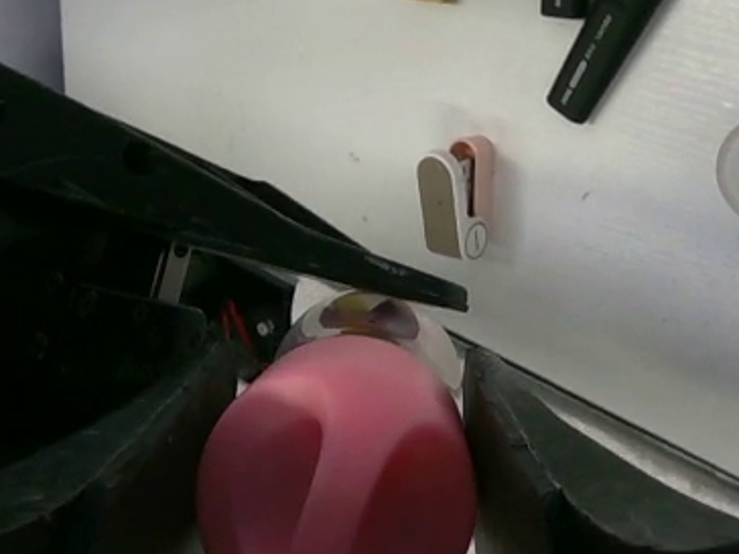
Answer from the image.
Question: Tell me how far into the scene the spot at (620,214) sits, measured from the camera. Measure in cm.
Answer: about 38.9 centimeters

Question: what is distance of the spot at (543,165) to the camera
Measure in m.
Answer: about 0.413 meters

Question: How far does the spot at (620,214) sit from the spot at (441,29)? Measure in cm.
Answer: about 14.3 centimeters

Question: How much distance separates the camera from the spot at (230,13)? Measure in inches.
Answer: about 22.1 inches

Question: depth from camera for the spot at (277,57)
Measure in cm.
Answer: about 53.8 centimeters

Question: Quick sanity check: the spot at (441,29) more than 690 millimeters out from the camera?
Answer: nope

